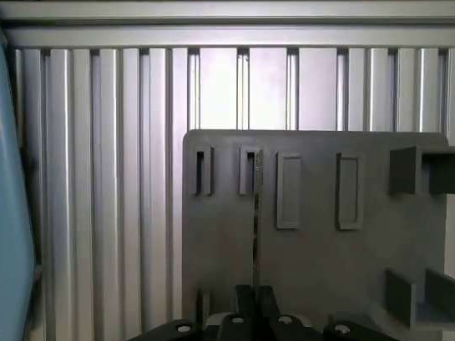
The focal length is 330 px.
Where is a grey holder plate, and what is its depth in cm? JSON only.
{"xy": [345, 220], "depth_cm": 24.9}
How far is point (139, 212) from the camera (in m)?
0.266
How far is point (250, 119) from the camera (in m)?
0.263
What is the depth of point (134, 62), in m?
0.262
